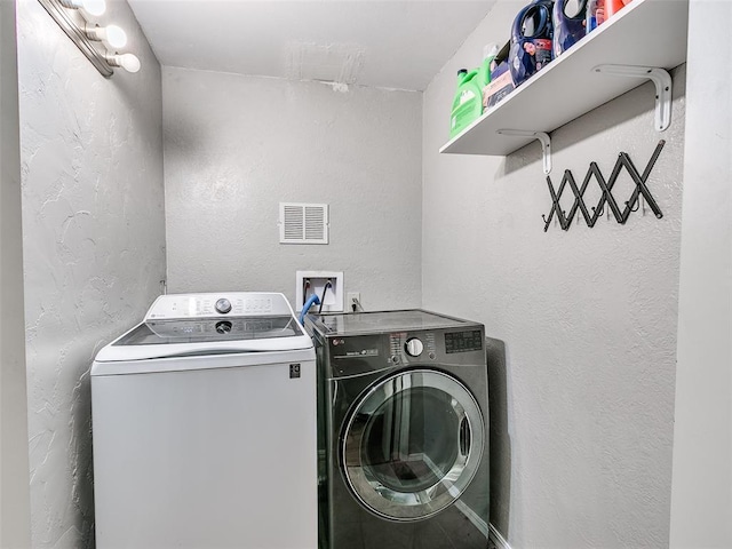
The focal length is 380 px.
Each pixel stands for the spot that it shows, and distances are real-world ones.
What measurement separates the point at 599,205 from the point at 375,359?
91 centimetres

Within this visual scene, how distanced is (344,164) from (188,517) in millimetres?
1903

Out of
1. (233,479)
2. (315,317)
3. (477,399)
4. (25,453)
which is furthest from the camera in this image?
(315,317)

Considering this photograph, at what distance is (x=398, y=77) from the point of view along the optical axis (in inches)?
88.8

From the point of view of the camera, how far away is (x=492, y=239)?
168cm

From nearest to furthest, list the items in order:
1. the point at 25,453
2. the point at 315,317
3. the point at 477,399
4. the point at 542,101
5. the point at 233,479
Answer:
the point at 25,453 < the point at 542,101 < the point at 233,479 < the point at 477,399 < the point at 315,317

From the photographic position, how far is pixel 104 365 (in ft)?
3.88

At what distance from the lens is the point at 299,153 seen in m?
2.28

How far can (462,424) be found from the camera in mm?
1577

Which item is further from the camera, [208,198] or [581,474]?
[208,198]

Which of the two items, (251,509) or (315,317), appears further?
(315,317)

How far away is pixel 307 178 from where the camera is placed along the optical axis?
2299 mm

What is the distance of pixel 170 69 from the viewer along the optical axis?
2.12 metres

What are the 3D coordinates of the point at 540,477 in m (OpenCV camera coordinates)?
(0.64, 0.75, 1.40)

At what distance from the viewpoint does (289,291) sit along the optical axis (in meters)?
2.30

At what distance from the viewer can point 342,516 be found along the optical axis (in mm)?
1454

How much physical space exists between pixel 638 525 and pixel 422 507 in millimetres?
778

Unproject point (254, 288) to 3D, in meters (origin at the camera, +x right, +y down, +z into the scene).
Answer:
(-0.66, 0.08, 2.24)

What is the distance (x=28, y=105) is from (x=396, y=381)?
4.52ft

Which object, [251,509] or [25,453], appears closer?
[25,453]

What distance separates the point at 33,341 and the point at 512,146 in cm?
163

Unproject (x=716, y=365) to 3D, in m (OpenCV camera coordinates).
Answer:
(0.44, 0.11, 0.48)

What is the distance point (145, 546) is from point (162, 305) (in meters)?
0.98
